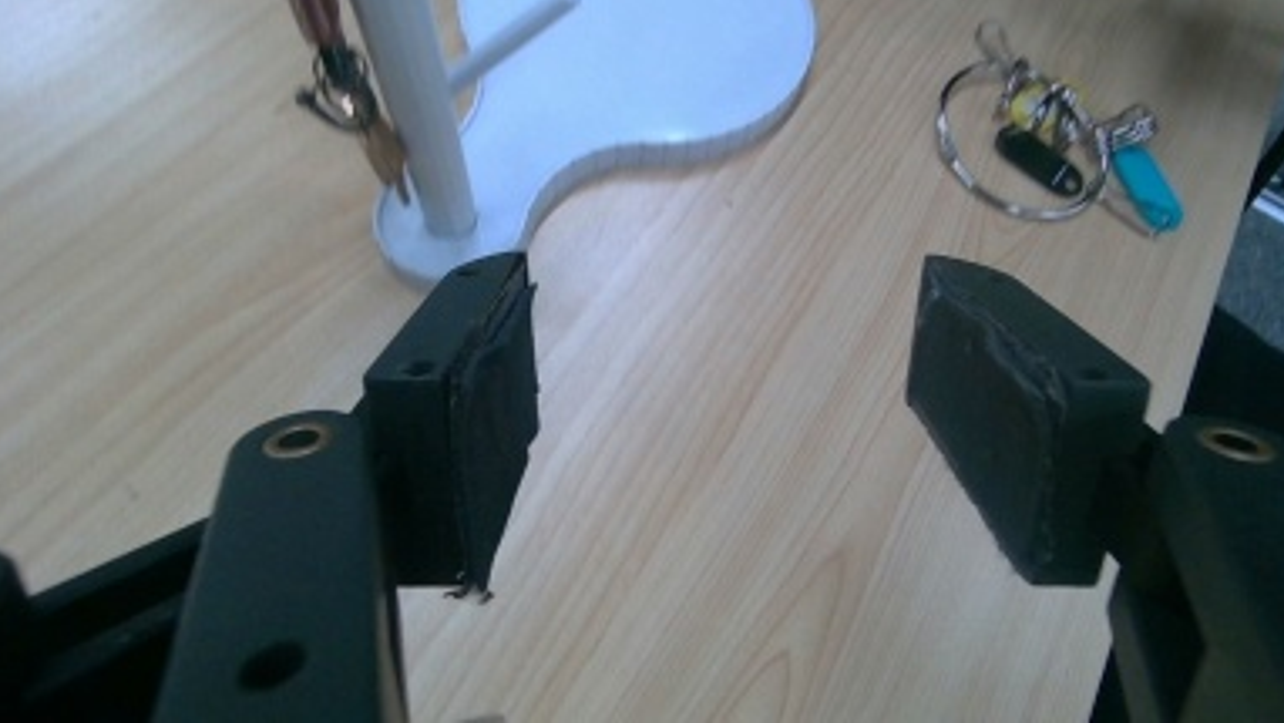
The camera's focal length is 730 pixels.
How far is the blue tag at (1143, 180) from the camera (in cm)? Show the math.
Actual size ≈ 4.3 cm
Opposite edges: (1125, 150), (1171, 228)
Size in pixels = √((1171 - 1125)² + (228 - 150)²) = 91 px
Depth = focal length · actual size / size in pixels = 730 · 4.3 / 91 = 34.5 cm
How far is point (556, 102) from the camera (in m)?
0.31
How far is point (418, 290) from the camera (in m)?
0.28
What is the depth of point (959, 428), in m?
0.10
